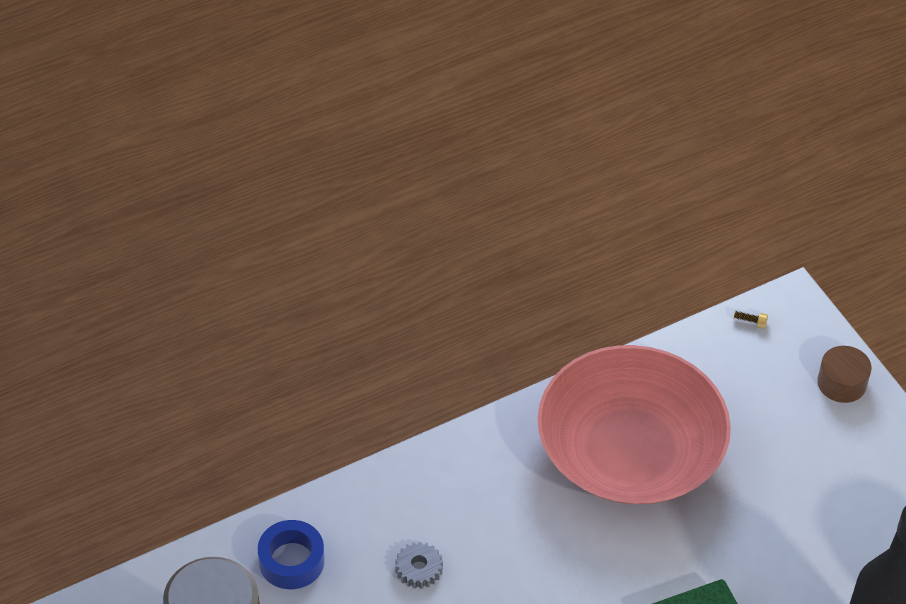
depth reading for the cylinder at pixel x=844, y=373: 178 cm.
the bowl at pixel x=633, y=424 range from camera: 177 cm.
range to the spot at x=289, y=347: 258 cm.
